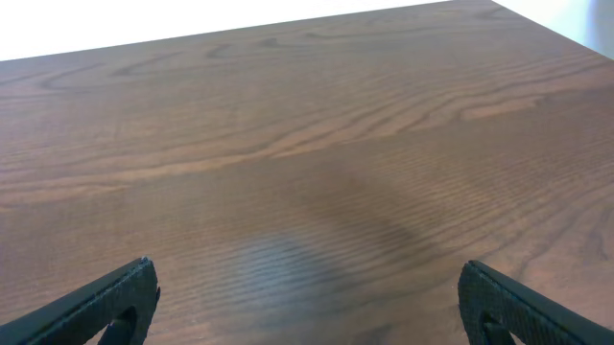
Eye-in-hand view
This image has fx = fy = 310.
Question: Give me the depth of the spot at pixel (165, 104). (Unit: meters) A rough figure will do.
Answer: In camera coordinates, the spot at pixel (165, 104) has a depth of 0.40 m.

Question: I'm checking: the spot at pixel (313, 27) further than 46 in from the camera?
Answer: No

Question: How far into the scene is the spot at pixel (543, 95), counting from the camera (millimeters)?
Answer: The camera is separated from the spot at pixel (543, 95) by 380 mm.

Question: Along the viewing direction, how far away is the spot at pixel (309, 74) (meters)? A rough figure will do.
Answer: The range from the camera to the spot at pixel (309, 74) is 0.43 m.

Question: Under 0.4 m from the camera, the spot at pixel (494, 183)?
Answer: Yes

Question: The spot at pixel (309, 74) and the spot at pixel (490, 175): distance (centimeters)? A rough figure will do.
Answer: The distance from the spot at pixel (309, 74) to the spot at pixel (490, 175) is 26 cm.

